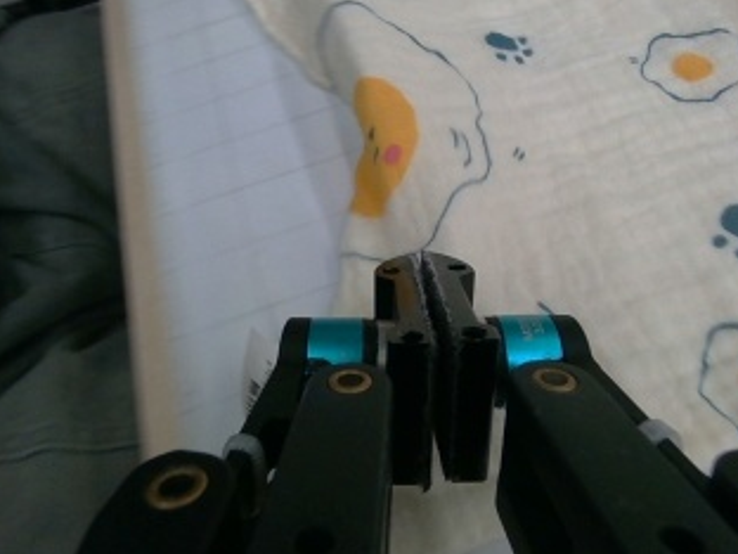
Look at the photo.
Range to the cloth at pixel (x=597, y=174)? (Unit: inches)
about 5 in
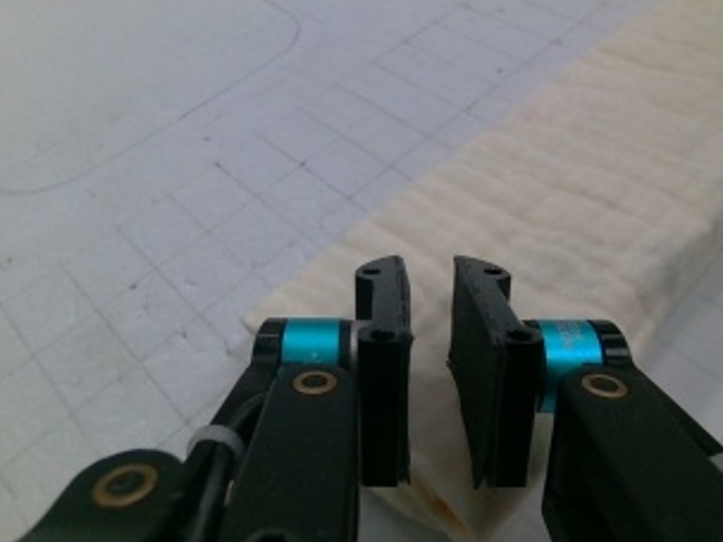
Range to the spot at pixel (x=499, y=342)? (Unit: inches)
about 3 in
